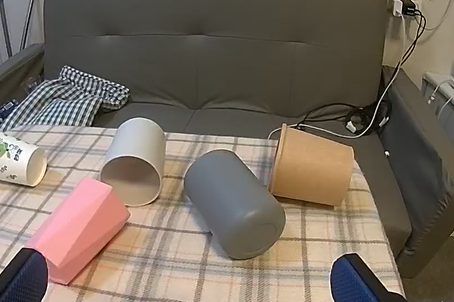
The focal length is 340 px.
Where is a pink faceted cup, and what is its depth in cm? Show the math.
Pixel: (79, 229)
Opposite edges: (55, 209), (100, 252)
Apparent size = sqrt((100 - 55)^2 + (252 - 209)^2) = 62 px
Real size ≈ 5.8 cm
Depth = focal length * real size / apparent size = 340 * 5.8 / 62 = 31.8 cm
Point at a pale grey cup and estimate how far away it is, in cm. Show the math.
Pixel: (134, 160)
Opposite edges: (105, 154), (164, 169)
Apparent size = sqrt((164 - 105)^2 + (169 - 154)^2) = 61 px
Real size ≈ 6.7 cm
Depth = focal length * real size / apparent size = 340 * 6.7 / 61 = 37.3 cm
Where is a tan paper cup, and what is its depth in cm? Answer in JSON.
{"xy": [311, 165], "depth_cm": 35.0}
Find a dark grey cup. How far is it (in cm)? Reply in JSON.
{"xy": [235, 205], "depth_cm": 30.5}
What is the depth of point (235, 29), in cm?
97.5
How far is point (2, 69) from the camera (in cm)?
102.5
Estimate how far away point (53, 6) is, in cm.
107.1
